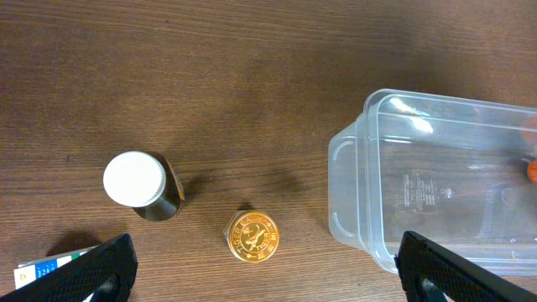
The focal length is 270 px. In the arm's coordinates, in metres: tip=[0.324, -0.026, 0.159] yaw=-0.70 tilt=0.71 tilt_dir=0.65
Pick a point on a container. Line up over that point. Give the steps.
Container: pixel (436, 193)
Going straight down, the gripper lands at: (238, 231)
Offset right in the picture ≈ 0.231 m
Offset up in the picture ≈ 0.040 m
Picture right, in the arm's axes = (cos(yaw), sin(yaw)) = (cos(-0.70), sin(-0.70)) = (0.765, -0.644)
Picture up, in the arm's axes = (-sin(yaw), cos(yaw)) = (0.644, 0.765)
Move = offset right × picture right + offset up × picture up = 0.231 × (0.765, -0.644) + 0.040 × (0.644, 0.765) = (0.202, -0.118) m
New position = tip + move = (0.324, -0.026) + (0.202, -0.118) = (0.526, -0.144) m
Length of the move = √(0.202² + (-0.118)²) = 0.234 m
Lined up to begin with (within 0.02 m)? 0.234 ≥ 0.02, so no
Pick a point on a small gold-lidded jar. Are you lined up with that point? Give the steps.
Small gold-lidded jar: pixel (251, 235)
Going straight down, the gripper lands at: (238, 231)
Offset right in the picture ≈ 0.010 m
Offset up in the picture ≈ -0.004 m
Picture right, in the arm's axes = (cos(yaw), sin(yaw)) = (cos(-0.70), sin(-0.70)) = (0.765, -0.644)
Picture up, in the arm's axes = (-sin(yaw), cos(yaw)) = (0.644, 0.765)
Move = offset right × picture right + offset up × picture up = 0.010 × (0.765, -0.644) + (-0.004) × (0.644, 0.765) = (0.005, -0.010) m
New position = tip + move = (0.324, -0.026) + (0.005, -0.010) = (0.329, -0.036) m
Length of the move = √(0.005² + (-0.010)²) = 0.011 m
Lined up (within 0.02 m)? 0.011 < 0.02, so yes
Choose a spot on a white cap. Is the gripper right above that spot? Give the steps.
White cap: pixel (137, 182)
Going straight down, the gripper lands at: (238, 231)
Offset right in the picture ≈ -0.061 m
Offset up in the picture ≈ 0.028 m
Picture right, in the arm's axes = (cos(yaw), sin(yaw)) = (cos(-0.70), sin(-0.70)) = (0.765, -0.644)
Picture up, in the arm's axes = (-sin(yaw), cos(yaw)) = (0.644, 0.765)
Move = offset right × picture right + offset up × picture up = -0.061 × (0.765, -0.644) + 0.028 × (0.644, 0.765) = (-0.029, 0.061) m
New position = tip + move = (0.324, -0.026) + (-0.029, 0.061) = (0.295, 0.035) m
Length of the move = √((-0.029)² + 0.061²) = 0.068 m
Lined up (within 0.02 m)? 0.068 ≥ 0.02, so no
